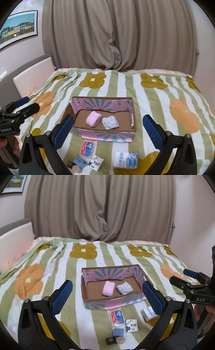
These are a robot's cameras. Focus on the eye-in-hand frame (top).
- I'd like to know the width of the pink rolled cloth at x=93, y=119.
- 0.058 m.
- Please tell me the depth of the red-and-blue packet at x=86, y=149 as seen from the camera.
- 0.279 m.
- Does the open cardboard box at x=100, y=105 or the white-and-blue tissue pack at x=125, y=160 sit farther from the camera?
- The open cardboard box.
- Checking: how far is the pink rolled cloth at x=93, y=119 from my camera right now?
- 0.378 m.
